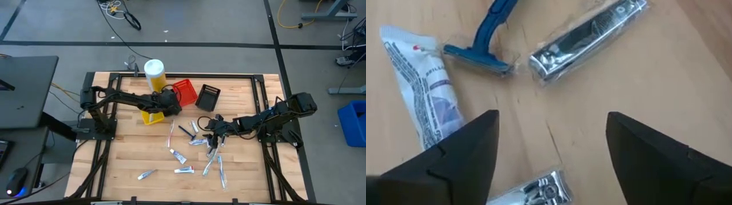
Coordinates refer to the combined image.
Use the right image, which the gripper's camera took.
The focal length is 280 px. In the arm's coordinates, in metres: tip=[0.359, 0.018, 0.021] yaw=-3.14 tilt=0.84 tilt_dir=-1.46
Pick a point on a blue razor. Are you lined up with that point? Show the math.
Blue razor: at (504, 6)
Spot straight below the gripper: (561, 141)
Offset right in the picture: about -0.029 m
Offset up in the picture: about 0.073 m
Picture right, in the arm's axes = (cos(yaw), sin(yaw)) = (cos(-3.14), sin(-3.14)) = (-1.000, -0.002)
Picture up, in the arm's axes = (-sin(yaw), cos(yaw)) = (0.002, -1.000)
Move = offset right * picture right + offset up * picture up = -0.029 * (-1.000, -0.002) + 0.073 * (0.002, -1.000) = (0.029, -0.073) m
Target = tip + move = (0.359, 0.018) + (0.029, -0.073) = (0.388, -0.055) m
Length of the move = sqrt(0.029^2 + (-0.073)^2) = 0.079 m
Lined up (within 0.02 m)? 0.079 >= 0.02, so no
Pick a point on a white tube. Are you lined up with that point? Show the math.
White tube: at (425, 92)
Spot straight below the gripper: (561, 141)
Offset right in the picture: about -0.064 m
Offset up in the picture: about 0.020 m
Picture right, in the arm's axes = (cos(yaw), sin(yaw)) = (cos(-3.14), sin(-3.14)) = (-1.000, -0.002)
Picture up, in the arm's axes = (-sin(yaw), cos(yaw)) = (0.002, -1.000)
Move = offset right * picture right + offset up * picture up = -0.064 * (-1.000, -0.002) + 0.020 * (0.002, -1.000) = (0.064, -0.020) m
Target = tip + move = (0.359, 0.018) + (0.064, -0.020) = (0.423, -0.002) m
Length of the move = sqrt(0.064^2 + (-0.020)^2) = 0.067 m
Lined up (within 0.02 m)? 0.067 >= 0.02, so no
